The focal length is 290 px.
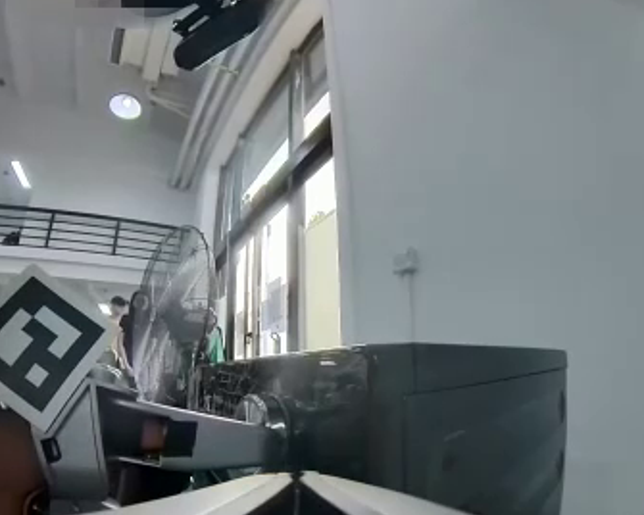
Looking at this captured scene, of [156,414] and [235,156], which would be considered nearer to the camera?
[156,414]

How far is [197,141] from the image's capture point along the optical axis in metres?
4.880

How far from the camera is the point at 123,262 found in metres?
4.677

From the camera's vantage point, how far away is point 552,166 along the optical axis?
71.7 cm

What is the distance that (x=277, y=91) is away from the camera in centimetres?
391.1

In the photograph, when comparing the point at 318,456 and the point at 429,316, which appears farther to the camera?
the point at 429,316

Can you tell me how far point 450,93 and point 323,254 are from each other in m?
1.351

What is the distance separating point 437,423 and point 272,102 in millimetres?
4509

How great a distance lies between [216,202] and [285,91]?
2195 millimetres

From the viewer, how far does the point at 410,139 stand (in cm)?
119.3

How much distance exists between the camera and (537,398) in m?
0.261

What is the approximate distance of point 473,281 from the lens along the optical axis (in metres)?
0.845

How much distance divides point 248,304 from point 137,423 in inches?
118.02

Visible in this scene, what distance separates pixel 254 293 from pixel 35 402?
2.953 m

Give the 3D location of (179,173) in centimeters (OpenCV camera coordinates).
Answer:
(-279.4, -178.0, 557.4)

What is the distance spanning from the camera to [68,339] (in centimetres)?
10.8

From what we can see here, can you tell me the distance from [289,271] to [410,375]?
2.275 meters

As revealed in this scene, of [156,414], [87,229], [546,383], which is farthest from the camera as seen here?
[87,229]

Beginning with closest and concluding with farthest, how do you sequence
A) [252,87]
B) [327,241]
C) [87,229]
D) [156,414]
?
[156,414]
[327,241]
[252,87]
[87,229]

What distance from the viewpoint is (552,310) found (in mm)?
640

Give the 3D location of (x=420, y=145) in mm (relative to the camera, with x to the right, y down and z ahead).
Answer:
(383, -453, 1145)

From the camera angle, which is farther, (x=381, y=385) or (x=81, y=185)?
(x=81, y=185)

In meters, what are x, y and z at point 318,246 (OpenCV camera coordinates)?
(-0.029, -0.083, 2.253)
